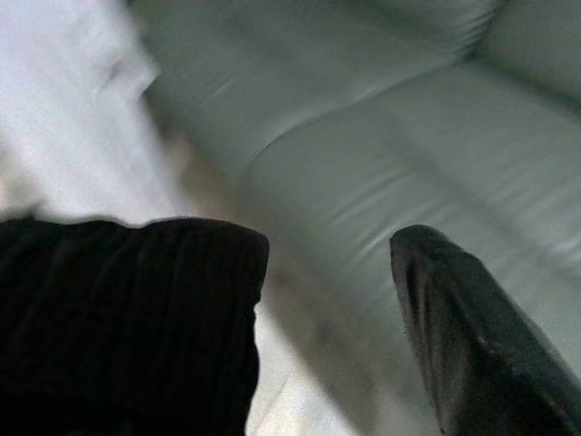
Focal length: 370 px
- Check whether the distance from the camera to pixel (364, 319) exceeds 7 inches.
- Yep.
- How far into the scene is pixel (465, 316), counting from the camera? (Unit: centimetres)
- 6.3 centimetres.
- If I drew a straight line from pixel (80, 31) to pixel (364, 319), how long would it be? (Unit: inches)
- 22.0 inches.
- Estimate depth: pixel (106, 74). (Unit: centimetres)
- 59.1 centimetres.
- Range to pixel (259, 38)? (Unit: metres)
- 0.771 metres.
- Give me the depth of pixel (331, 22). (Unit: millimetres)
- 823 millimetres.
